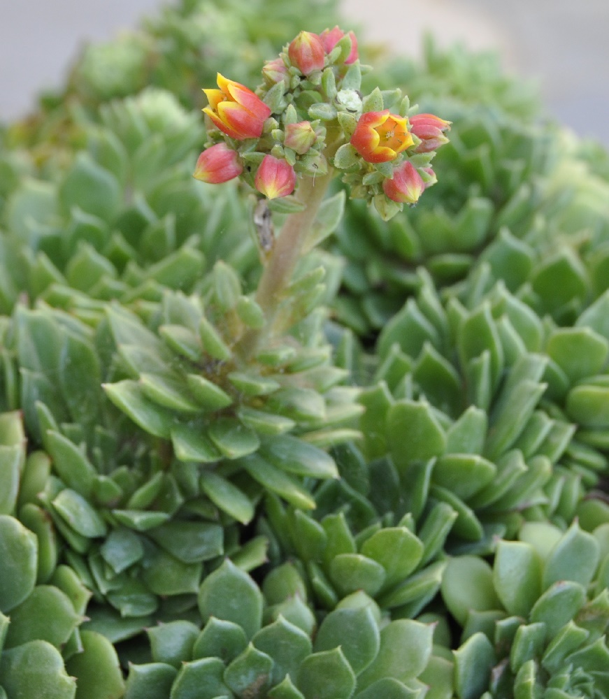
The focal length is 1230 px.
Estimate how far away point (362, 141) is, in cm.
24.4
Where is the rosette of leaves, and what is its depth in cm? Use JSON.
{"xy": [235, 391], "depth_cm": 29.7}
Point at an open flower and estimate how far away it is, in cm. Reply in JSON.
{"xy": [236, 110], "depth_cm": 24.5}
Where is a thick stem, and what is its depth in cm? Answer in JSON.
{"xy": [285, 256], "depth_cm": 27.9}
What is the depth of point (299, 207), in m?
0.260
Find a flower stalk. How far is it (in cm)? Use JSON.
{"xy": [312, 152], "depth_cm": 24.8}
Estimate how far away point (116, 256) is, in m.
0.367
